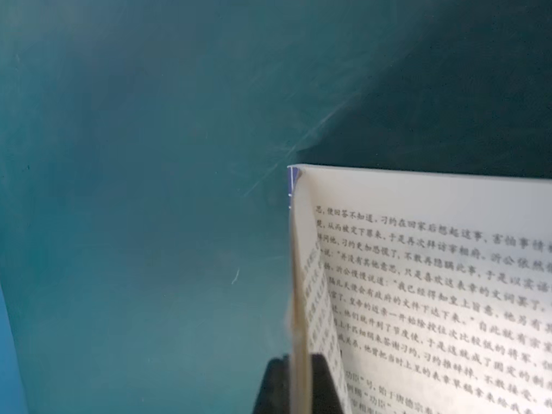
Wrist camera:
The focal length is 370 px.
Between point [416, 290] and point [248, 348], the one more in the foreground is point [416, 290].
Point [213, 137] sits 20.7 cm from the camera.
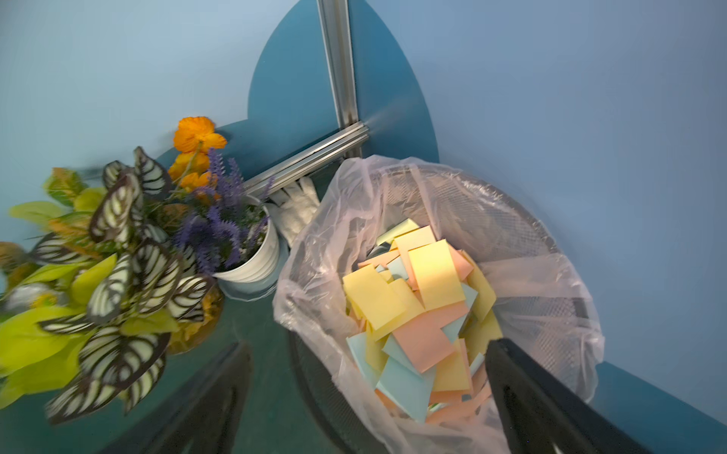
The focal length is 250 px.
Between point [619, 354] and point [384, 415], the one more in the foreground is point [384, 415].
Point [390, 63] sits 35.6 cm from the camera.
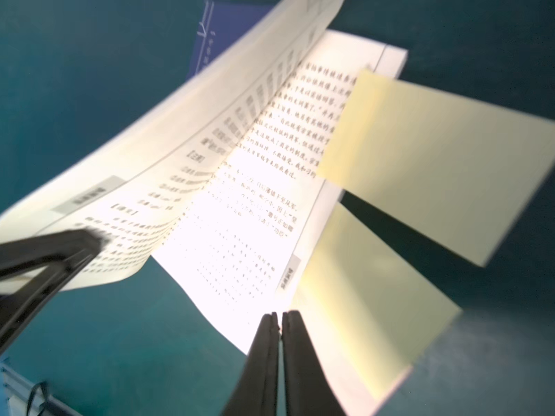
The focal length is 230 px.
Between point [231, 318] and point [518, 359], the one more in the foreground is point [518, 359].
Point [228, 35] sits 14.6 cm from the camera.
